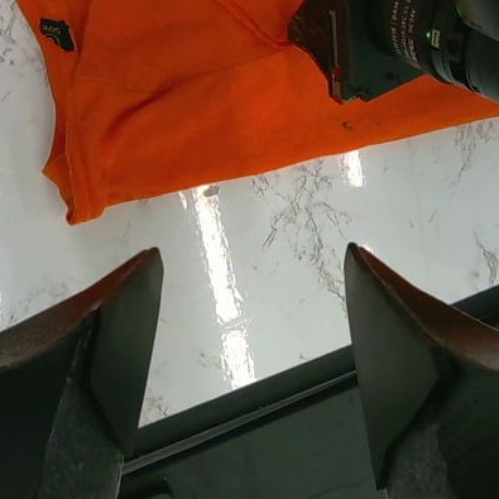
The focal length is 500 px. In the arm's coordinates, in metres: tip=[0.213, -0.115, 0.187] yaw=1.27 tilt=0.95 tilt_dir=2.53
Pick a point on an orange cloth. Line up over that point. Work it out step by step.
Orange cloth: at (182, 89)
Spot straight below the gripper: (144, 229)
Error right in the image ~ 0.019 m
Error up in the image ~ 0.087 m
Image right, in the arm's axes = (cos(yaw), sin(yaw)) = (cos(1.27), sin(1.27)) = (0.296, 0.955)
Image up, in the arm's axes = (-sin(yaw), cos(yaw)) = (-0.955, 0.296)
Move = error right * image right + error up * image up = 0.019 * (0.296, 0.955) + 0.087 * (-0.955, 0.296) = (-0.077, 0.044) m
Goal = tip + move = (0.213, -0.115) + (-0.077, 0.044) = (0.136, -0.071) m
Length of the move = sqrt((-0.077)**2 + 0.044**2) = 0.089 m
Lined up before moving (within 0.02 m)? 0.089 >= 0.02, so no
